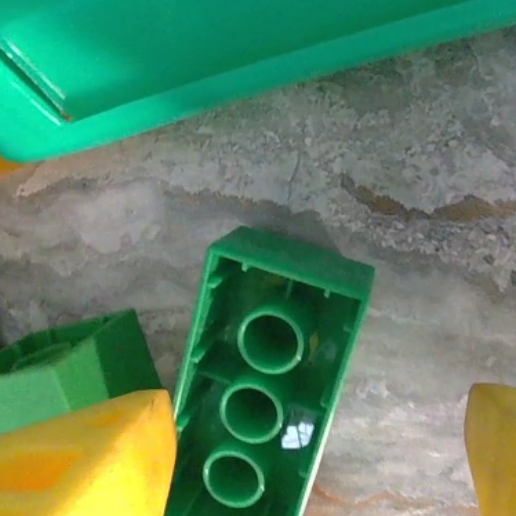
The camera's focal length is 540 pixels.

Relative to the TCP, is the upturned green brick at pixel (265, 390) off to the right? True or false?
false
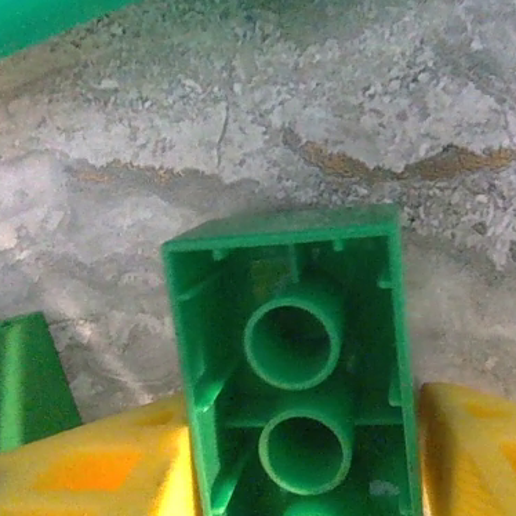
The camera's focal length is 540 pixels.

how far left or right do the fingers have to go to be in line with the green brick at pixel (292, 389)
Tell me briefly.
0.4 centimeters left, roughly.
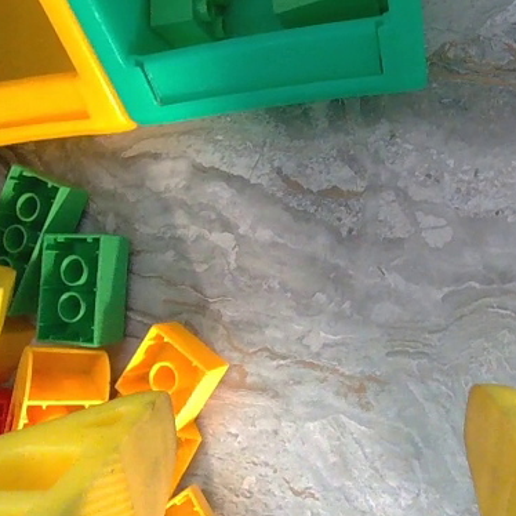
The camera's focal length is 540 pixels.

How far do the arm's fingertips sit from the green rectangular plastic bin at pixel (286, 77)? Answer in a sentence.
It's 13.8 centimeters.
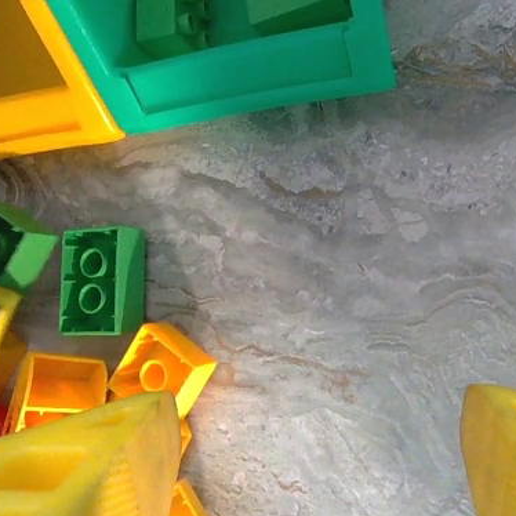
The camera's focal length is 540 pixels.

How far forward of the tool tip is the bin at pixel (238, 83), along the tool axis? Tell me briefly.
14.6 centimeters from the fingertips.
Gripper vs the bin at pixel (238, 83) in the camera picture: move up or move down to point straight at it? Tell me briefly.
Up, in the camera frame.
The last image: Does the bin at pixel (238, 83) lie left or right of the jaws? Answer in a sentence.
It's left for the bin at pixel (238, 83).
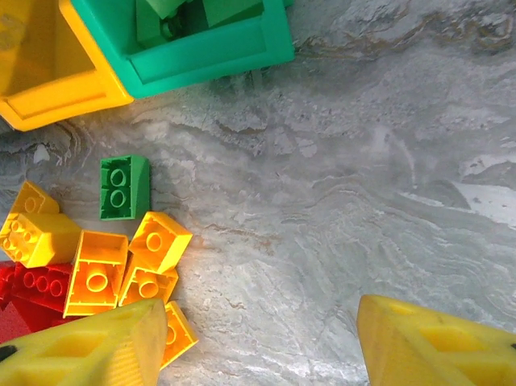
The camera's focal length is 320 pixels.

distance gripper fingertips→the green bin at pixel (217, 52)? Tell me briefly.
Around 16.3 centimeters to the green bin at pixel (217, 52).
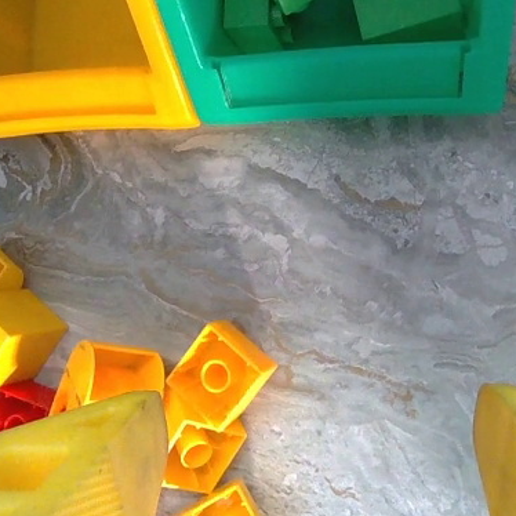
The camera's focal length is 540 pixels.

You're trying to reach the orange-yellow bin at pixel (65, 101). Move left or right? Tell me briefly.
Left for the orange-yellow bin at pixel (65, 101).
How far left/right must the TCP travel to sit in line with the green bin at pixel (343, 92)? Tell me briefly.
Roughly 1.0 centimeters right.
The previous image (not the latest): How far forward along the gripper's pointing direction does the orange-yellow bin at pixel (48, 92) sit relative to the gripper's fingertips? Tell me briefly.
17.9 centimeters more.
